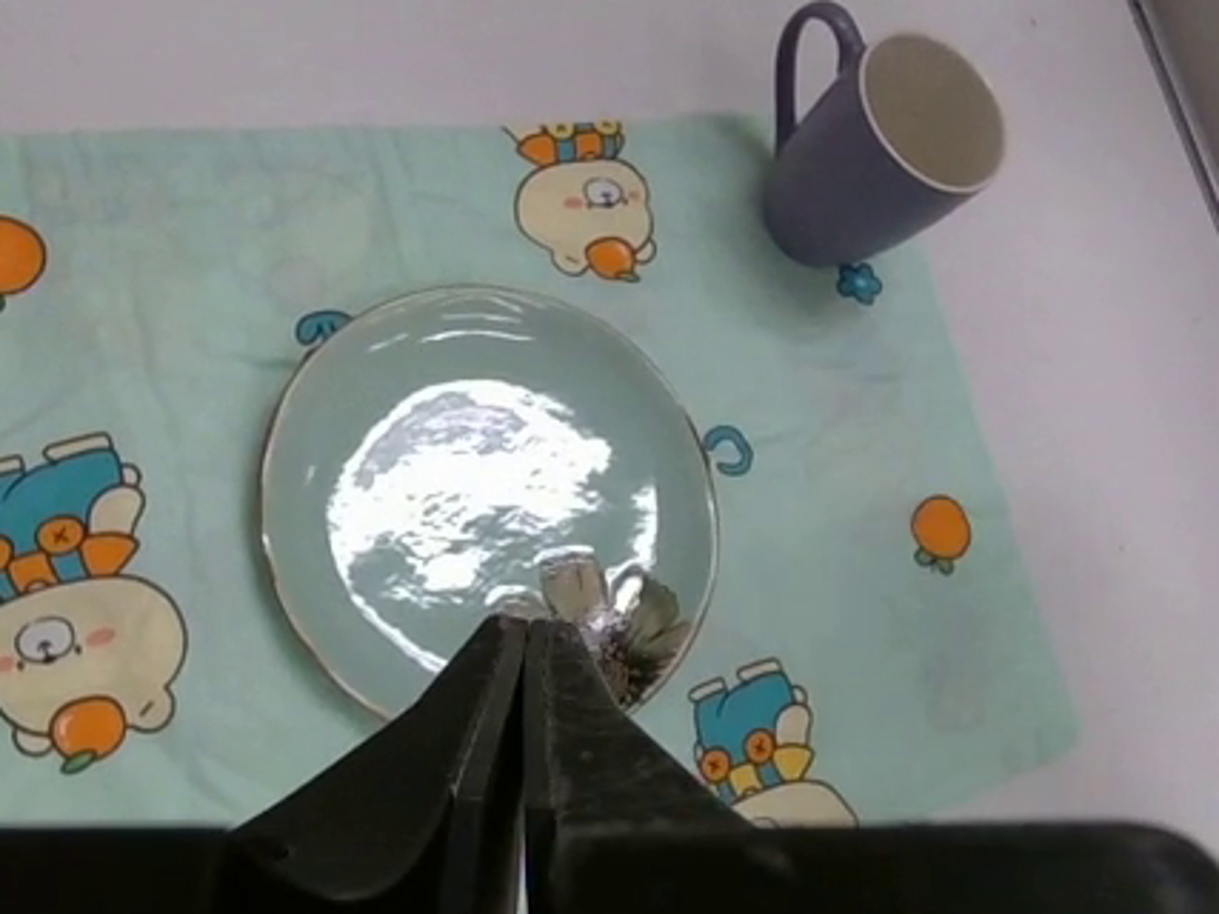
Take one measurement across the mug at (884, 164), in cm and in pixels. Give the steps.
True size ≈ 9.8 cm
Edges: (878, 254), (895, 34)
Size in the image = √((895 − 878)² + (254 − 34)²) = 221 px
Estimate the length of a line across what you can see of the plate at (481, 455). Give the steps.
True size ≈ 19.9 cm
Edges: (259, 509), (713, 487)
Size in the image = √((713 − 259)² + (509 − 487)²) = 455 px
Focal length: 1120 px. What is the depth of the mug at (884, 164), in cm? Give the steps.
Distance = focal length × true size / size in the image = 1120 × 9.8 / 221 = 49.7 cm
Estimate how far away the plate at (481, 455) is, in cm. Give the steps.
Distance = focal length × true size / size in the image = 1120 × 19.9 / 455 = 49.0 cm
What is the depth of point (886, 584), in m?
0.545
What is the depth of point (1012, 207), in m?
0.644
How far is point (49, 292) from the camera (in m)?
0.434
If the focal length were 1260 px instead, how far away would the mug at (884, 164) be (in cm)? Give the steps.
Distance = focal length × true size / size in the image = 1260 × 9.8 / 221 = 55.9 cm
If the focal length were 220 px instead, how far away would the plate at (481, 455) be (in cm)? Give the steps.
Distance = focal length × true size / size in the image = 220 × 19.9 / 455 = 9.6 cm
